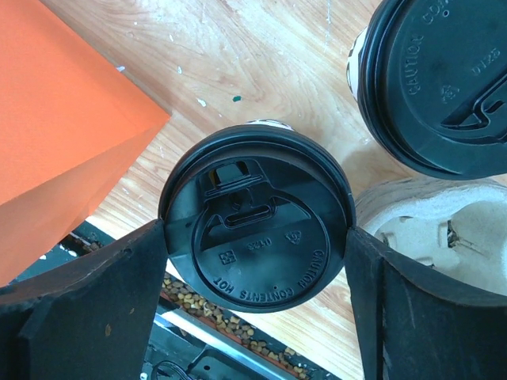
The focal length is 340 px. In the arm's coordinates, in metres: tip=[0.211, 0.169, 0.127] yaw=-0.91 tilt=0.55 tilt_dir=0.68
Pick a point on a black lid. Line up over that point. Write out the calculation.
Black lid: pixel (257, 206)
Going straight down, the gripper lands at: (255, 229)
Error right in the picture: about 0.001 m
Error up in the picture: about 0.014 m
Picture right, in the arm's axes = (cos(yaw), sin(yaw)) = (cos(-0.91), sin(-0.91)) = (0.614, -0.790)
Picture up, in the arm's axes = (-sin(yaw), cos(yaw)) = (0.790, 0.614)
Move = error right * picture right + error up * picture up = 0.001 * (0.614, -0.790) + 0.014 * (0.790, 0.614) = (0.012, 0.008) m
Goal = tip + move = (0.211, 0.169) + (0.012, 0.008) = (0.223, 0.177) m
Length of the move = sqrt(0.012^2 + 0.008^2) = 0.014 m
Lined up before the move (within 0.02 m)? 0.014 < 0.02, so yes
